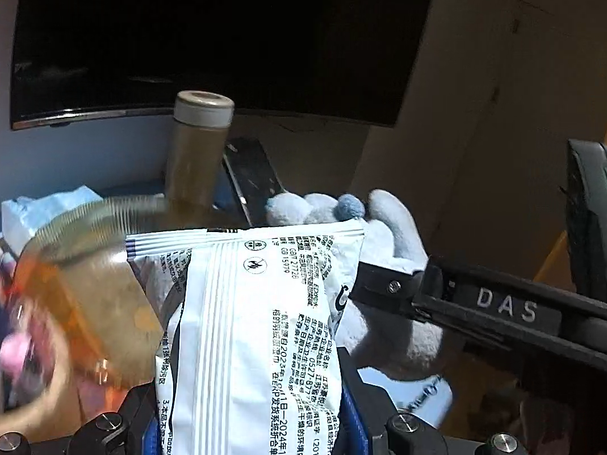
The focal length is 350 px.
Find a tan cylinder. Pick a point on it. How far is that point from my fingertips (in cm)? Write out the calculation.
Where the fingertips would meet: at (255, 356), depth ≈ 13.1 cm
Tan cylinder: at (203, 115), depth ≈ 37.3 cm
Forward = object depth − fingertip depth = 37.3 − 13.1 = 24.2 cm
Right of the fingertips ≈ -6.0 cm
Down from the fingertips ≈ -20.8 cm
Distance = √(forward² + right² + down²) = √(24.2² + (-6.0)² + (-20.8)²) = 32.5 cm
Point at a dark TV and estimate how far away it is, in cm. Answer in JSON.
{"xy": [288, 0], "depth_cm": 44.2}
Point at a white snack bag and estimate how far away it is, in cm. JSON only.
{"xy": [247, 307], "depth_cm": 9.8}
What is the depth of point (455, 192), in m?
2.105
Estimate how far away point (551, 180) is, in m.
1.527
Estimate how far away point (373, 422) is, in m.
0.080
